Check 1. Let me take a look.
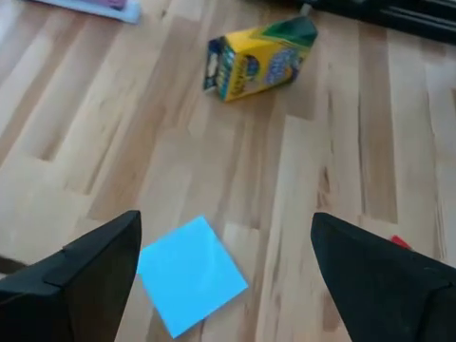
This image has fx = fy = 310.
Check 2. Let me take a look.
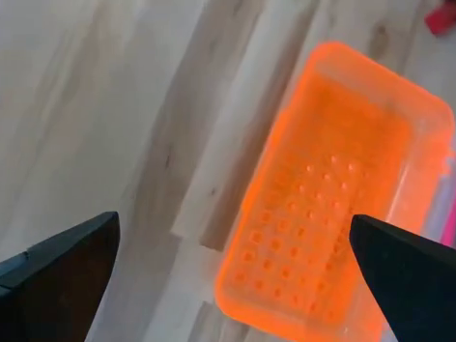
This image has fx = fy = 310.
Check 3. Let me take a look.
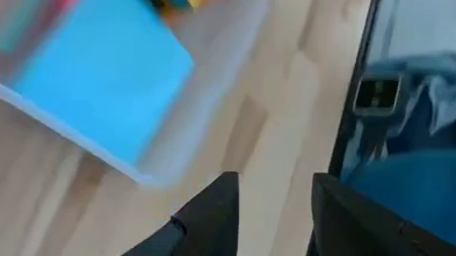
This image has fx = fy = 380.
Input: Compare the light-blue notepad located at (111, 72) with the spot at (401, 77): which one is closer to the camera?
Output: The light-blue notepad located at (111, 72).
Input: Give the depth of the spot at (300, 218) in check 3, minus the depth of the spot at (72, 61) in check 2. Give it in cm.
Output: 11.0 cm.
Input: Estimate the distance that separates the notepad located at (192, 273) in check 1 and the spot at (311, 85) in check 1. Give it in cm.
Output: 26.8 cm.
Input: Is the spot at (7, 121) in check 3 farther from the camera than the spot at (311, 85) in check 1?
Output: No.
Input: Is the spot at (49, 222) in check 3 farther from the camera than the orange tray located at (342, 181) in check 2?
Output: No.
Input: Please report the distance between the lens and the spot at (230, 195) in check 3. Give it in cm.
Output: 8.8 cm.
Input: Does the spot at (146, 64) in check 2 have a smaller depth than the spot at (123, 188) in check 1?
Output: Yes.
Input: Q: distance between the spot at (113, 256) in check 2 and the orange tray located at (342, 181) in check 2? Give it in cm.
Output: 21.5 cm.
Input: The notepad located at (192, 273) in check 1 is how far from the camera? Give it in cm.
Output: 26.3 cm.
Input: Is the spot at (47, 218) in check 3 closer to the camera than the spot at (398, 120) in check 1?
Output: Yes.
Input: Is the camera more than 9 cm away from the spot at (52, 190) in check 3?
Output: Yes.
